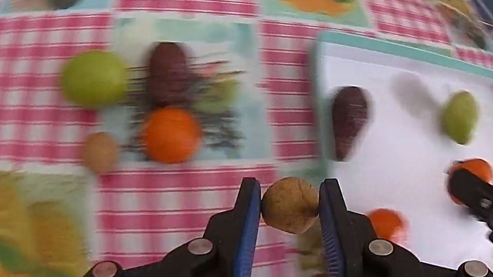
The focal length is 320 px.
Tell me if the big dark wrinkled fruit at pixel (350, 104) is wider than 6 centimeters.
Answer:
No.
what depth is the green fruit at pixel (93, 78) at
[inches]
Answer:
~6.6 inches.
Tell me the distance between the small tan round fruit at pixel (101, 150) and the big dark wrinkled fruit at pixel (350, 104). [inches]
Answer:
~6.6 inches.
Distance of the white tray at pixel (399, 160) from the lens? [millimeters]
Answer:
~251 millimeters.
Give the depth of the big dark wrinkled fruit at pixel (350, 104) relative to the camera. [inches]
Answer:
~8.7 inches.
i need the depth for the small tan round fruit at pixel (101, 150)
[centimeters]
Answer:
~16.2 centimeters.
